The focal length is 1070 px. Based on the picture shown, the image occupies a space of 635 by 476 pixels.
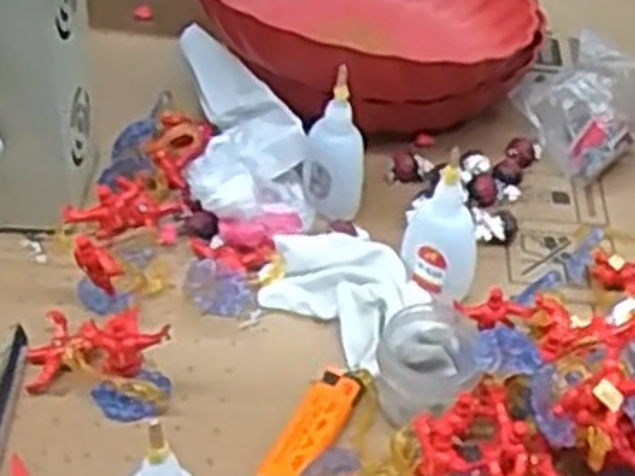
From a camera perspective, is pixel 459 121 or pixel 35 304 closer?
pixel 35 304

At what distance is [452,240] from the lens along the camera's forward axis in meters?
0.623

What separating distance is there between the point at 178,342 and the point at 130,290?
4.4 cm

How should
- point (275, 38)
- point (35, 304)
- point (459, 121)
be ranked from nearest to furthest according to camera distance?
1. point (35, 304)
2. point (275, 38)
3. point (459, 121)

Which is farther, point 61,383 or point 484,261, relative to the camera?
point 484,261

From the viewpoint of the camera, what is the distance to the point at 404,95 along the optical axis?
2.344 feet

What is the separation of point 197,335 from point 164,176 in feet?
0.448

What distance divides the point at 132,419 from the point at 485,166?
295 millimetres

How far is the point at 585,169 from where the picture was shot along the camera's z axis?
750 millimetres

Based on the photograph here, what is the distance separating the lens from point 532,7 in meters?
0.782

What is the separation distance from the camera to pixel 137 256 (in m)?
0.676

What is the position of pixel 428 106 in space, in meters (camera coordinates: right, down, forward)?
(0.077, -0.092, 0.738)

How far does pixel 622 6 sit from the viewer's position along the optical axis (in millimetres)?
965

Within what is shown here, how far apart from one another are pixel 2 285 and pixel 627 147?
0.430 m

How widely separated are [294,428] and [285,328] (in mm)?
89

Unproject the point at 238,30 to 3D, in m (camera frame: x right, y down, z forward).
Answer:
(-0.053, -0.141, 0.726)

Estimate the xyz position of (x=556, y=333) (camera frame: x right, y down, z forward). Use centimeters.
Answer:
(13.3, 5.4, 59.3)

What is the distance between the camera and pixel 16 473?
55.9 centimetres

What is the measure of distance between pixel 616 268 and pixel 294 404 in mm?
226

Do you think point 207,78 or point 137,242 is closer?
point 137,242

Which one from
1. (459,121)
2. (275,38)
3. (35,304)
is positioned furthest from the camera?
(459,121)

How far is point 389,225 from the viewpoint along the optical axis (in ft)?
2.415

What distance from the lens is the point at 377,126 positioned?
74.8 centimetres
